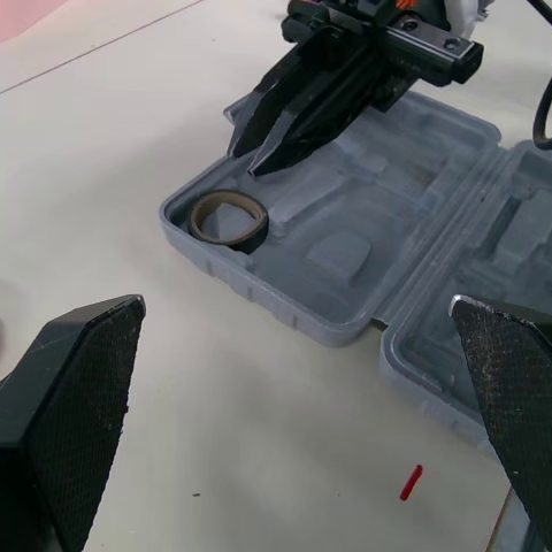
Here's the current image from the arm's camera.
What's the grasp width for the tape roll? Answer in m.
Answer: 0.044 metres
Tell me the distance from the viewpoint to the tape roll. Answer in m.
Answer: 0.248 metres
